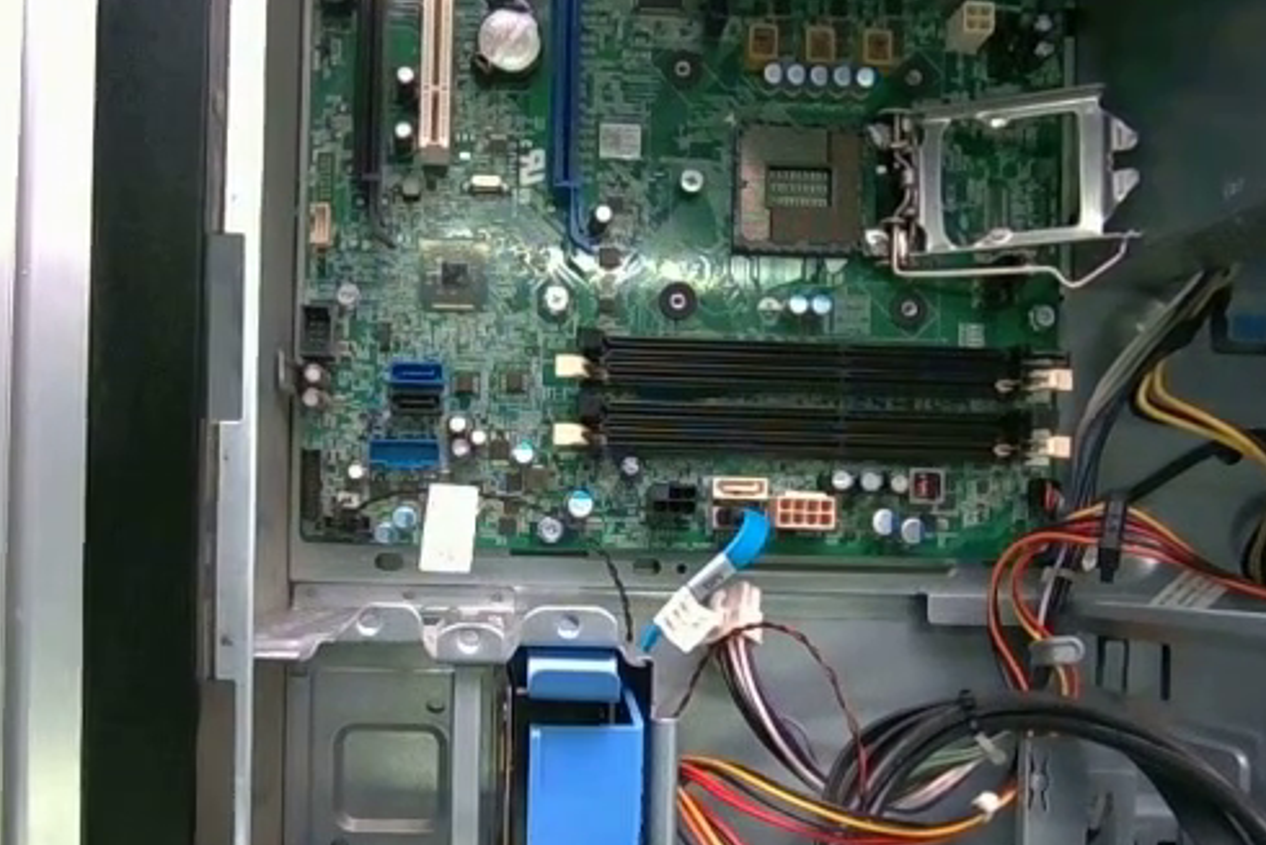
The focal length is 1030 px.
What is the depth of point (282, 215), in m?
0.309
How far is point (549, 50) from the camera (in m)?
0.324
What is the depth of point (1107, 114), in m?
0.305
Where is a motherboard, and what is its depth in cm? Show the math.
Position in the image: (605, 295)
Edges: (303, 241), (1001, 241)
Size in pixels = 1001 - 303 = 698 px
Actual size ≈ 21.6 cm
Depth = focal length * actual size / size in pixels = 1030 * 21.6 / 698 = 31.9 cm
